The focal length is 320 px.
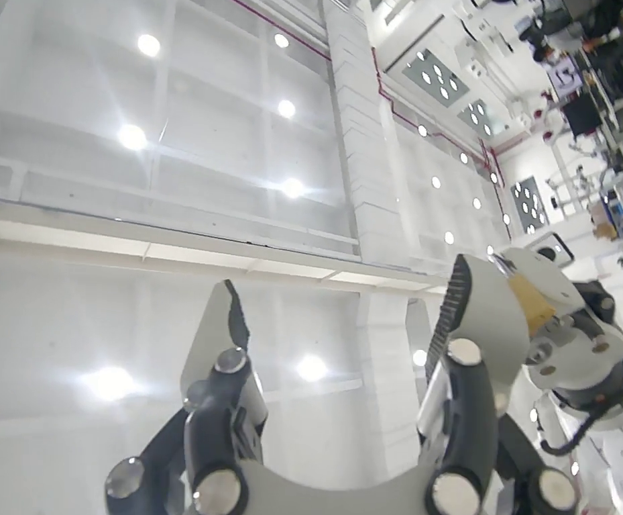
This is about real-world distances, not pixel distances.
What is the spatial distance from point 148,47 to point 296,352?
4702 mm

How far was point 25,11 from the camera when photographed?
3.803 m

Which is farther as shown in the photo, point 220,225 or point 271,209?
point 271,209

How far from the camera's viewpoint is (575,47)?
3422 millimetres

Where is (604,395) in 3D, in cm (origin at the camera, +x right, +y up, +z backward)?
(24.0, -11.2, -23.4)

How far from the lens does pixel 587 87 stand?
369.8 cm

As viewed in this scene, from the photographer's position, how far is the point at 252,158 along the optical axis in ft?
15.964

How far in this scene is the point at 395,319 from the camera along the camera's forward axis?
4725mm

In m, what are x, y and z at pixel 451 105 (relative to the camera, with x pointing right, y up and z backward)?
(3.286, 3.548, -7.463)

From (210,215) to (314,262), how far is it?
150.9cm

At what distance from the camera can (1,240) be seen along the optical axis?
300.8 cm

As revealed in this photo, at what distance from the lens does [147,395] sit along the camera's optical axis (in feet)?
10.969

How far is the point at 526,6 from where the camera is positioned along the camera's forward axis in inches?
133.49

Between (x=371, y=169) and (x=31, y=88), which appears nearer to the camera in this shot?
(x=31, y=88)

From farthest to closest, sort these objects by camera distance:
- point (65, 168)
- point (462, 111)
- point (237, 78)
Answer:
1. point (462, 111)
2. point (237, 78)
3. point (65, 168)

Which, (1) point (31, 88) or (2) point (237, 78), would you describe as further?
(2) point (237, 78)

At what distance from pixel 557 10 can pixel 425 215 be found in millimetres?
3564

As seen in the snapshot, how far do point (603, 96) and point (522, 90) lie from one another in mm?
3122

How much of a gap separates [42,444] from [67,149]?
122.93 inches

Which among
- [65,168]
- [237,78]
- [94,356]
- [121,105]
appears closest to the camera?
[94,356]

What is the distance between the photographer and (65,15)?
4078 mm

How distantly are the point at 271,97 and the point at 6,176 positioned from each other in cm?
378.8

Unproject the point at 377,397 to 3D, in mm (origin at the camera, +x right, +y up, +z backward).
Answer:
(901, -1873, -4138)
